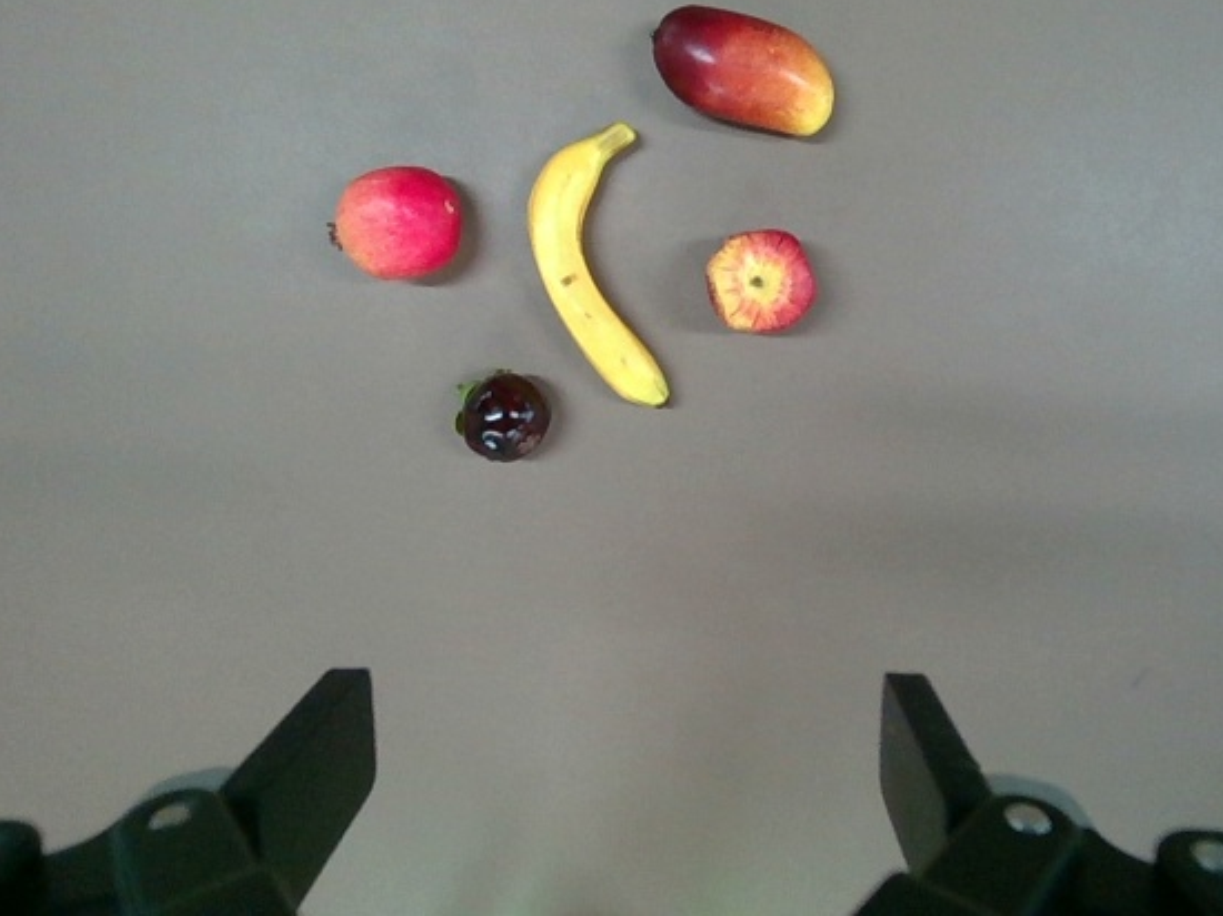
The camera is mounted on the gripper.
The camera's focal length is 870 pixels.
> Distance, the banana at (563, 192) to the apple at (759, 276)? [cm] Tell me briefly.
Measured point to point, the banana at (563, 192) and the apple at (759, 276) are 13.9 cm apart.
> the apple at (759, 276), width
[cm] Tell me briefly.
Edge to edge, the apple at (759, 276) spans 6.7 cm.
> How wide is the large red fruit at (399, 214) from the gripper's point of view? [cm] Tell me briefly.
The large red fruit at (399, 214) is roughly 8.2 cm across.
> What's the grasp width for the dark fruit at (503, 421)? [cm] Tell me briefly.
A gripper closing on the dark fruit at (503, 421) needs an opening of about 5.7 cm.
